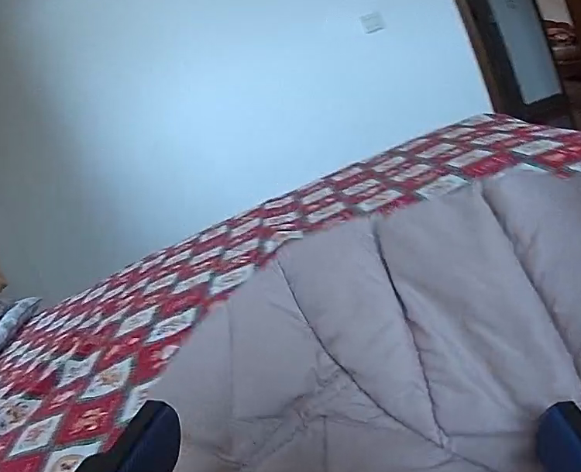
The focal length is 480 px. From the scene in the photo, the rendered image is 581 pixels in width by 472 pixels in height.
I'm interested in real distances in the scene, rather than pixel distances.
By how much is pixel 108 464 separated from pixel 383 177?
1.018 meters

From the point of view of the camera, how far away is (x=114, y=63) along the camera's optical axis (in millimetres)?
2087

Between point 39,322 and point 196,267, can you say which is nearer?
point 196,267

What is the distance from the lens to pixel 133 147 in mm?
2185

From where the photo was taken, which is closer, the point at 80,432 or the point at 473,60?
the point at 80,432

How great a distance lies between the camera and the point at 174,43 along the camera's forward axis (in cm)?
208.5

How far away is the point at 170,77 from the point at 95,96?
38.1cm

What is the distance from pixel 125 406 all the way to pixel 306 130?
1.831 metres

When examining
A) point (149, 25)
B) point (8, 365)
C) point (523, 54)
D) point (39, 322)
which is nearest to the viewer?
point (8, 365)

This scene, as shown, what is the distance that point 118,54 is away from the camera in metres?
2.078

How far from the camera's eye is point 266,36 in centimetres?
210.4

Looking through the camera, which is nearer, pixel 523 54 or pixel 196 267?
pixel 196 267

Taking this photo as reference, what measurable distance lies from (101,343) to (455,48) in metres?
2.090

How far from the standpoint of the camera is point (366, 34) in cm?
211.6

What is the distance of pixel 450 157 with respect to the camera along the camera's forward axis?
93.5 centimetres

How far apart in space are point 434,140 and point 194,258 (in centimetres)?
66.7

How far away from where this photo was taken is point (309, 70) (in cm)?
214.9

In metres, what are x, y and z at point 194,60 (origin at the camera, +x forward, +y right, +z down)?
(2.111, -0.465, -0.824)

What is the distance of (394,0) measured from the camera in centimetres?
207.7

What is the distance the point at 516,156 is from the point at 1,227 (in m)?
2.377

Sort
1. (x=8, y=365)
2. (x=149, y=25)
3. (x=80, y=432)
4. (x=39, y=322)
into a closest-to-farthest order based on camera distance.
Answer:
(x=80, y=432) < (x=8, y=365) < (x=39, y=322) < (x=149, y=25)

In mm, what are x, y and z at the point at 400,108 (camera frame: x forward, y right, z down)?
(2206, 515, -620)

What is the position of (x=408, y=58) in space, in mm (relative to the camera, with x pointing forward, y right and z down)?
(2150, 547, -868)
